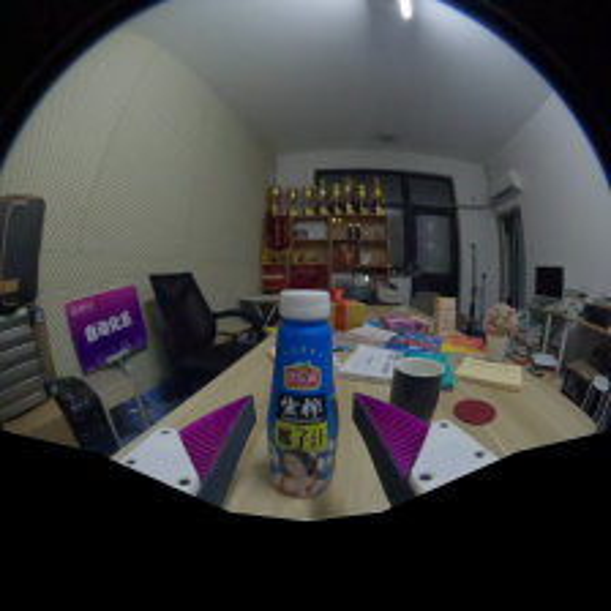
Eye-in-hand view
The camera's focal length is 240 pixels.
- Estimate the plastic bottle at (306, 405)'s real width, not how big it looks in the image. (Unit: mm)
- 52 millimetres
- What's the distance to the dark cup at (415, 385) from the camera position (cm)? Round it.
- 29 centimetres
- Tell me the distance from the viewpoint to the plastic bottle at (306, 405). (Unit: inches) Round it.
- 7 inches
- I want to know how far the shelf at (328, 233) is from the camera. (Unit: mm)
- 3148 millimetres
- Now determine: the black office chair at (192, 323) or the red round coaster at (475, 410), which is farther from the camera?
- the black office chair
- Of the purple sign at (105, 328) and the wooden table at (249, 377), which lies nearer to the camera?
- the wooden table
